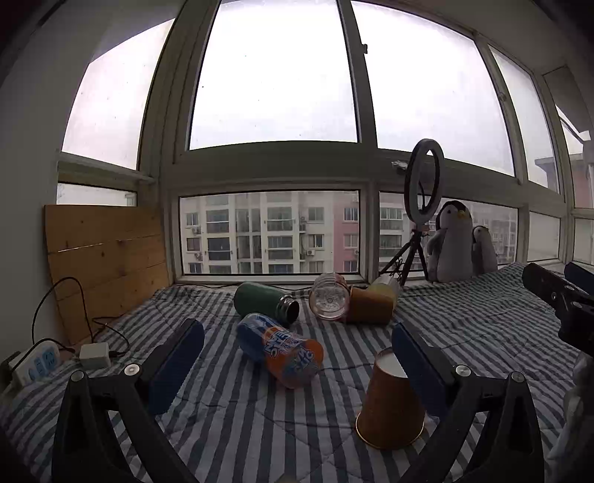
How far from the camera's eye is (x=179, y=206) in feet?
2.416

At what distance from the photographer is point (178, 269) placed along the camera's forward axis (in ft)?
2.453

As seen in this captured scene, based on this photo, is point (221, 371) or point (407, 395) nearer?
point (407, 395)

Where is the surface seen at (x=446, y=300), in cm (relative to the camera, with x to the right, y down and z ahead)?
(38.2, 12.1, 49.2)

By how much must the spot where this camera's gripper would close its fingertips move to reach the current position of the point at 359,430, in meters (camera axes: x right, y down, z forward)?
(0.060, 0.135, 0.036)

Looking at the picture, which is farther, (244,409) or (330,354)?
(330,354)

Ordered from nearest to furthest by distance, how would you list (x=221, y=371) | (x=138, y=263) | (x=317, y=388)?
(x=317, y=388)
(x=221, y=371)
(x=138, y=263)

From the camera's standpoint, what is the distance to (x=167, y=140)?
64.3 cm

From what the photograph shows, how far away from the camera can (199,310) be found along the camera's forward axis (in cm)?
48.4

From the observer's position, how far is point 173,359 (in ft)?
0.238

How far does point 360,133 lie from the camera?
0.664 metres

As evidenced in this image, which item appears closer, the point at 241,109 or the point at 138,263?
the point at 138,263

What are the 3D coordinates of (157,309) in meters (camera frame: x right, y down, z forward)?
(-0.338, 0.135, 0.462)

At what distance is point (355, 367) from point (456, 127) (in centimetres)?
100.5

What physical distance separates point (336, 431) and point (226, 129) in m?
0.829

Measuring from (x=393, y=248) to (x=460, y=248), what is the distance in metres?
0.246

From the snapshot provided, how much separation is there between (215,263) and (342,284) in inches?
20.05

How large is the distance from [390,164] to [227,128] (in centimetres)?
56.4

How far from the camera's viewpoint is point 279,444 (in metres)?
0.157

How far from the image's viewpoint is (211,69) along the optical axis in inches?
24.81

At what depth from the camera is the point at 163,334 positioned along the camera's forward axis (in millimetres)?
355

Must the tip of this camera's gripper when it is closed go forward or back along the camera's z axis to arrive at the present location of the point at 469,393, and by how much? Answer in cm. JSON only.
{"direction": "back", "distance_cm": 8.3}

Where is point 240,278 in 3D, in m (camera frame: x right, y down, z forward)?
(-0.195, 0.084, 0.756)

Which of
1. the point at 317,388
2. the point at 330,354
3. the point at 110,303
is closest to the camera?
the point at 317,388

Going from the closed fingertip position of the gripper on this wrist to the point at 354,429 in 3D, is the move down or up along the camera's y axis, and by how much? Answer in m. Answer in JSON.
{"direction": "down", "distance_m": 0.140}

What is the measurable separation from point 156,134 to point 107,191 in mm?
298

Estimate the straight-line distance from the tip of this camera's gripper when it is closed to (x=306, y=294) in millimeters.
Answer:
463
